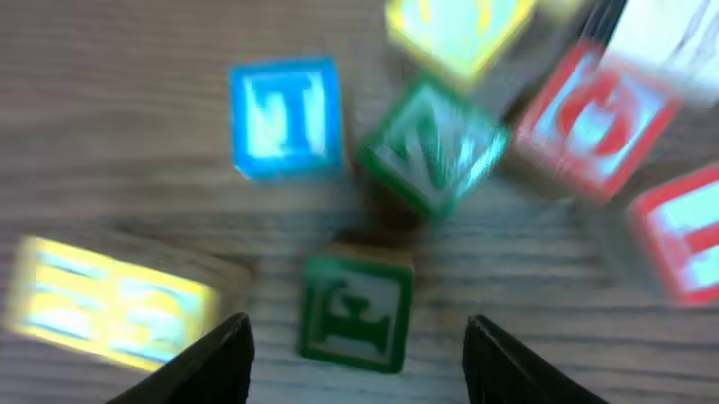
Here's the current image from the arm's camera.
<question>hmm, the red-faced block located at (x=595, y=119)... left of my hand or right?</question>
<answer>Right</answer>
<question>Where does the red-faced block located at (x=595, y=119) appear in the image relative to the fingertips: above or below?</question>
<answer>Above</answer>
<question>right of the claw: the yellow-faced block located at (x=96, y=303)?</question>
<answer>No</answer>
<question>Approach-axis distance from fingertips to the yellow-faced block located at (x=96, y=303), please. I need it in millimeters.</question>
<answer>About 12 millimeters</answer>
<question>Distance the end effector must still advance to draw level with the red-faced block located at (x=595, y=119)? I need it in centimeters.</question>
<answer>About 2.0 centimeters</answer>
